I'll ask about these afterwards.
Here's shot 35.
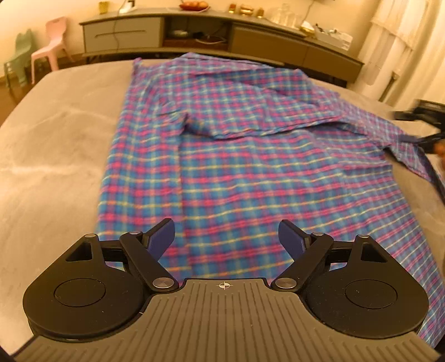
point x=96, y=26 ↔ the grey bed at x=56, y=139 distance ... 1467mm
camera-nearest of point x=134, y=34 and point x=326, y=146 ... point x=326, y=146
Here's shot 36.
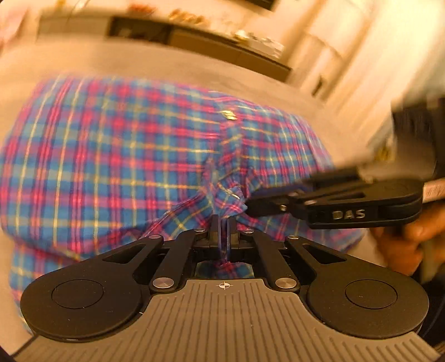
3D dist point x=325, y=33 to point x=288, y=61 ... 517mm
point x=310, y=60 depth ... 1615mm
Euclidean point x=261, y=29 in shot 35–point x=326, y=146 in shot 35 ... 1369mm
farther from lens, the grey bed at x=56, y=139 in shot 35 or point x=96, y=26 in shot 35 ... point x=96, y=26 in shot 35
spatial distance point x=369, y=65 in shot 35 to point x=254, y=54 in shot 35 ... 1064mm
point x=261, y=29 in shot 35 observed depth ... 1194mm
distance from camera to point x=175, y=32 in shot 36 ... 1249mm
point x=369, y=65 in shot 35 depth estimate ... 1286mm
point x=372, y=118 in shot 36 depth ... 1410mm
